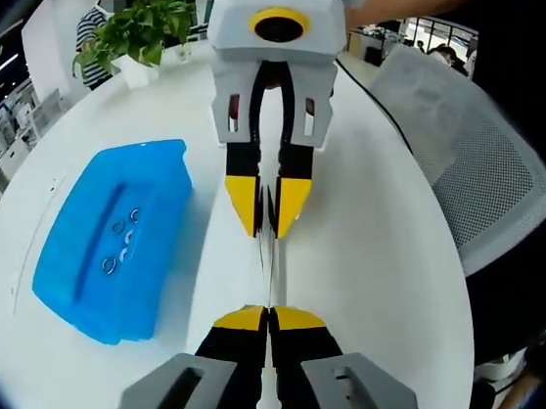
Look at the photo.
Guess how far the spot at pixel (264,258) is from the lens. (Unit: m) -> 0.154
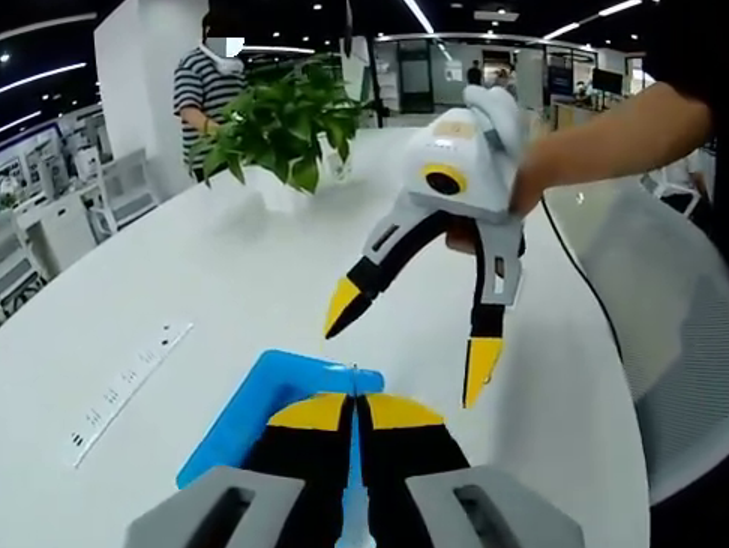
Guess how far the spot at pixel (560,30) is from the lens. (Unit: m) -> 3.574
